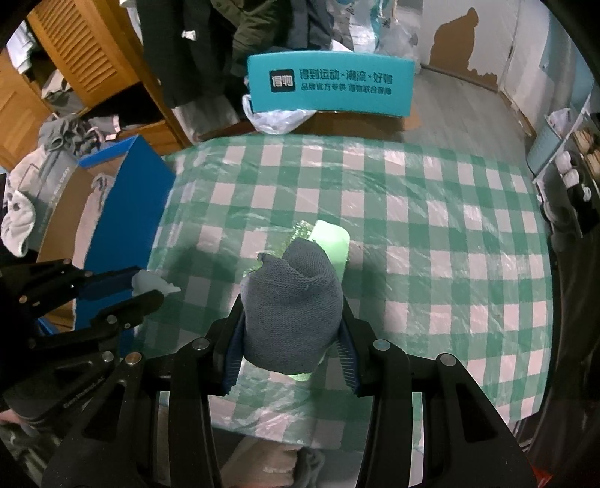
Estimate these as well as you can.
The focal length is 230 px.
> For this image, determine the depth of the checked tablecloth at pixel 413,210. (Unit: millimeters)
roughly 271 mm
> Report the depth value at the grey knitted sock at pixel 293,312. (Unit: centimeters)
roughly 8.5 cm
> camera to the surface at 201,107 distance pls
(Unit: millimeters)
roughly 656 mm
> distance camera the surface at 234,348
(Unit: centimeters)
roughly 8.0 cm
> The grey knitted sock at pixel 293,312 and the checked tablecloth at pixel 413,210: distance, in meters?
roughly 0.254 m
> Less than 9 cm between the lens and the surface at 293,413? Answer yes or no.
no
